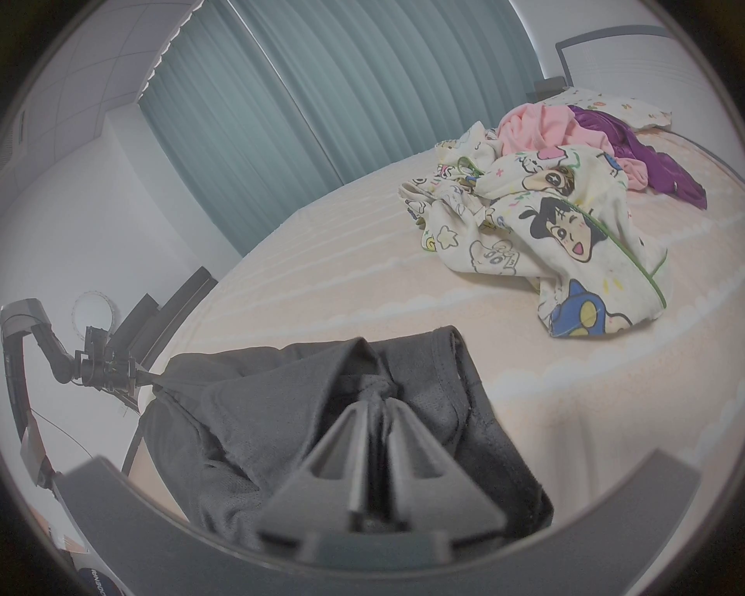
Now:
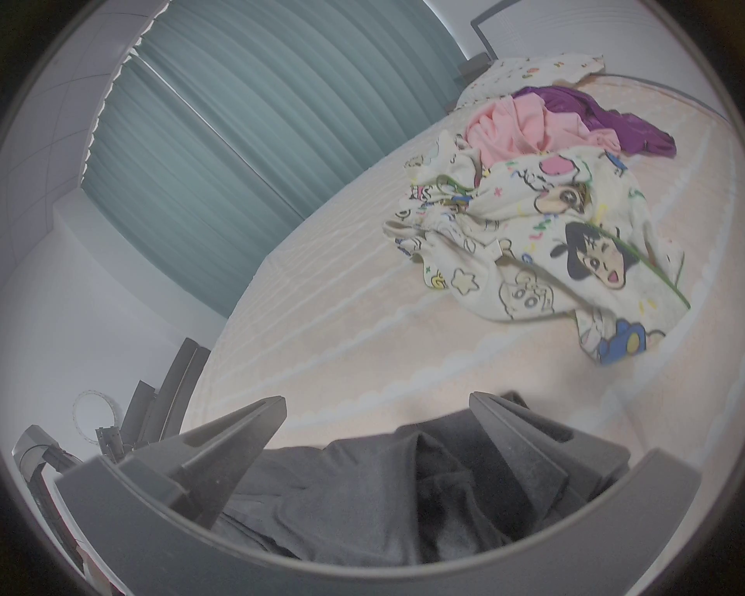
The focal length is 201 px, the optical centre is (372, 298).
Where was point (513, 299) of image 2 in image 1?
[483, 257]
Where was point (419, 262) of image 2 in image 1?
[422, 226]
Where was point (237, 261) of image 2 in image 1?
[270, 208]
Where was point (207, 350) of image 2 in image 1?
[216, 282]
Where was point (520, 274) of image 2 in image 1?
[499, 243]
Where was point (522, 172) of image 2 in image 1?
[522, 158]
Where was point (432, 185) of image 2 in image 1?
[454, 166]
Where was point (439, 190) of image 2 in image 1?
[459, 171]
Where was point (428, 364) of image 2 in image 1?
[396, 301]
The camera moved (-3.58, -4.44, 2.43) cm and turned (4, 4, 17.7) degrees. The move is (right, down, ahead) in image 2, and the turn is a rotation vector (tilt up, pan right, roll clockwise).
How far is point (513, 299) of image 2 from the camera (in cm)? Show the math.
Match in image 1: (483, 257)
Lens distortion: too large to triangulate
Depth by eye ≈ 11.9 cm
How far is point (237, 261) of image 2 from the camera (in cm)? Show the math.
Match in image 1: (270, 208)
Lens distortion: too large to triangulate
Depth by eye ≈ 175.9 cm
